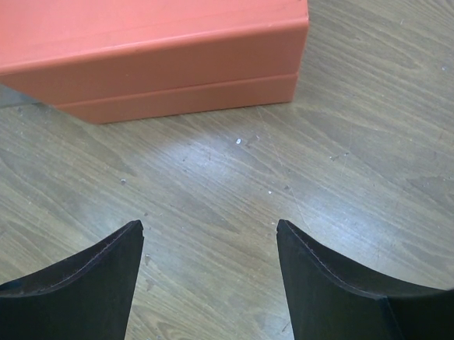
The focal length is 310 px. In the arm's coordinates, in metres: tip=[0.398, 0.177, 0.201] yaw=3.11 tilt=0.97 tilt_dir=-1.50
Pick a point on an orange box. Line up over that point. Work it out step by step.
Orange box: pixel (140, 57)
Where the gripper would land: (242, 221)
Gap right in the image ~ -0.056 m
Gap up in the image ~ 0.115 m
Image right, in the arm's axes = (cos(yaw), sin(yaw)) = (cos(3.11), sin(3.11)) = (-1.000, 0.032)
Image up, in the arm's axes = (-sin(yaw), cos(yaw)) = (-0.032, -1.000)
Move = gap right * image right + gap up * image up = -0.056 * (-1.000, 0.032) + 0.115 * (-0.032, -1.000) = (0.052, -0.117) m
Goal = tip + move = (0.398, 0.177) + (0.052, -0.117) = (0.450, 0.060) m
Distance to move = sqrt(0.052**2 + (-0.117)**2) = 0.128 m
Lined up to begin with (within 0.02 m)? 0.128 >= 0.02, so no
